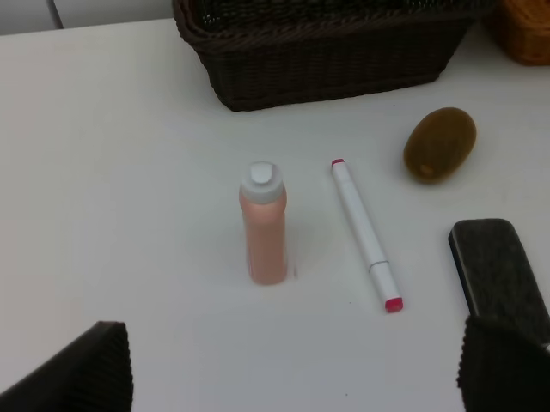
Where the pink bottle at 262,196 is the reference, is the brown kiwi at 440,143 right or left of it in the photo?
right
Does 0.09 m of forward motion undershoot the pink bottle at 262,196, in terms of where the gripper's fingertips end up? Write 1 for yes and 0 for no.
1
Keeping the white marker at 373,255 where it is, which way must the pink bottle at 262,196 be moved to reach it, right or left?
right
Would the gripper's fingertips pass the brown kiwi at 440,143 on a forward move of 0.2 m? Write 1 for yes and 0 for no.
0
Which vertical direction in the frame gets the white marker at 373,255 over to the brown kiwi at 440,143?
up
